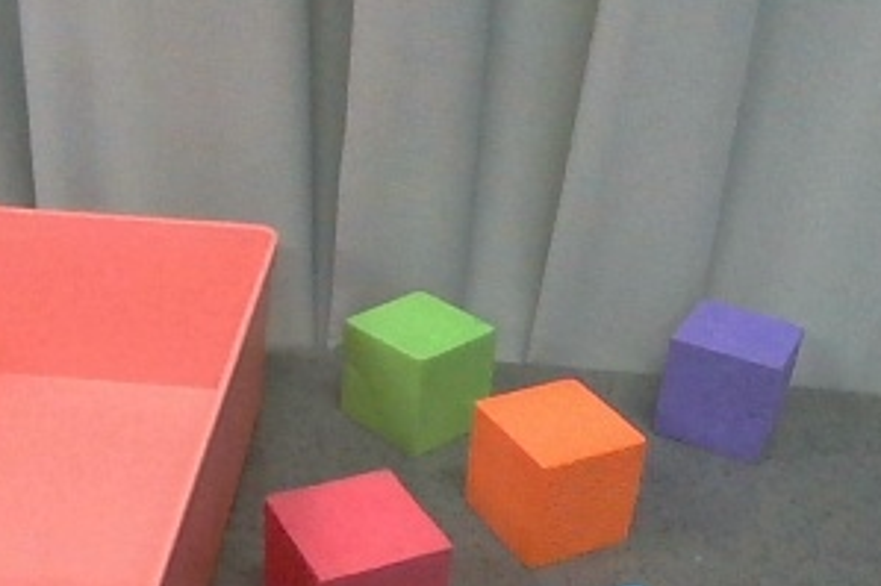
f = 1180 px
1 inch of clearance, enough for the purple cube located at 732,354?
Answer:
no
